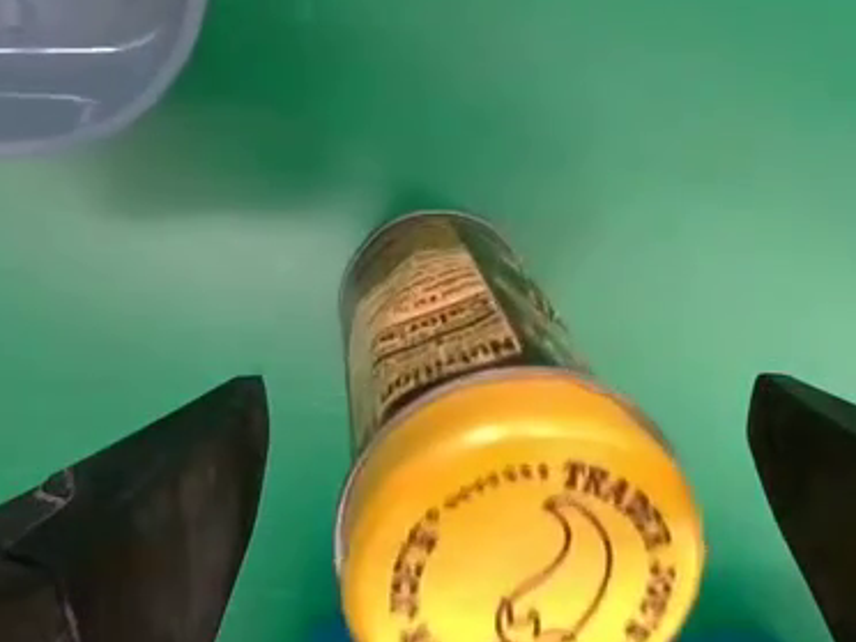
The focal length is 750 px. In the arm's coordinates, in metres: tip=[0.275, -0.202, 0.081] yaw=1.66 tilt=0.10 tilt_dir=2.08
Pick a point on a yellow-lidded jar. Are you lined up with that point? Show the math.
Yellow-lidded jar: at (518, 537)
Going straight down, the gripper lands at: (530, 416)
Offset right in the picture: about -0.006 m
Offset up in the picture: about -0.006 m
Picture right, in the arm's axes = (cos(yaw), sin(yaw)) = (cos(1.66), sin(1.66)) = (-0.089, 0.996)
Picture up, in the arm's axes = (-sin(yaw), cos(yaw)) = (-0.996, -0.089)
Move = offset right * picture right + offset up * picture up = -0.006 * (-0.089, 0.996) + (-0.006) * (-0.996, -0.089) = (0.007, -0.005) m
New position = tip + move = (0.275, -0.202) + (0.007, -0.005) = (0.282, -0.207) m
Length of the move = sqrt(0.007^2 + (-0.005)^2) = 0.009 m
Lined up (within 0.02 m)? 0.009 < 0.02, so yes
